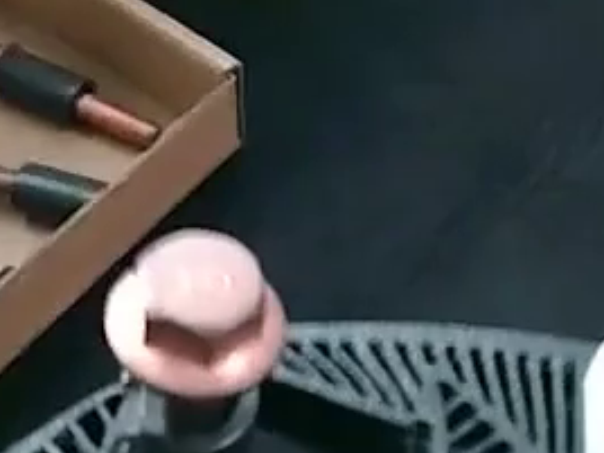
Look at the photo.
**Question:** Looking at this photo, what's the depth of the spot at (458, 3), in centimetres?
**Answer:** 42.4 centimetres

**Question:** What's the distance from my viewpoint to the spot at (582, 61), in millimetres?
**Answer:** 410 millimetres

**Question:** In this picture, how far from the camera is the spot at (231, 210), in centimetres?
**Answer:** 35.1 centimetres

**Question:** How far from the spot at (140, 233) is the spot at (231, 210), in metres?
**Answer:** 0.034 metres

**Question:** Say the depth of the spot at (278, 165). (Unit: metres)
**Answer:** 0.364 metres

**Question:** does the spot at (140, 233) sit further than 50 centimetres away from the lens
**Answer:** no

